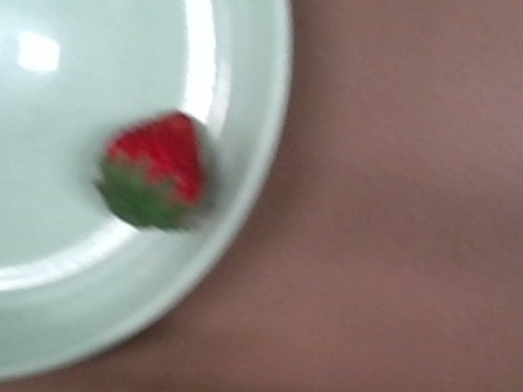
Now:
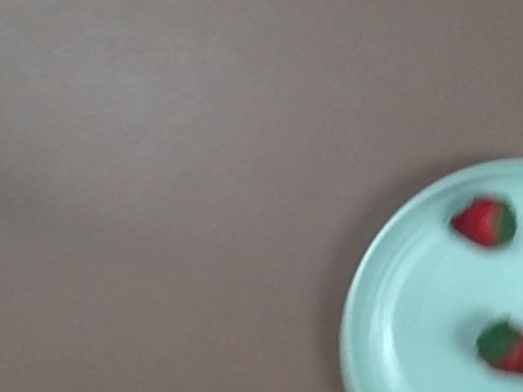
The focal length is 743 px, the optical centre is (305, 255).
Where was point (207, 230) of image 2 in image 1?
out of view
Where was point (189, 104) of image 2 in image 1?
out of view
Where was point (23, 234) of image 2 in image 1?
out of view
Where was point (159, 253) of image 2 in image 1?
out of view
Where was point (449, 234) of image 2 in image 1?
out of view
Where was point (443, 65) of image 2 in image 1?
out of view
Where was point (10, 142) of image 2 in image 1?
out of view
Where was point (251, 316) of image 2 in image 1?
out of view
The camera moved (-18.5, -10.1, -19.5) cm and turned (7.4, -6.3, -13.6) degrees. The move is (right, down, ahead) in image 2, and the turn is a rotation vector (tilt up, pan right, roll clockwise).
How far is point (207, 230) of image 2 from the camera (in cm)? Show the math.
Match in image 1: out of view, so can't triangulate
Depth by eye ≈ 44.9 cm
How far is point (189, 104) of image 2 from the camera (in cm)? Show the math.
Match in image 1: out of view, so can't triangulate
Depth by eye ≈ 44.5 cm
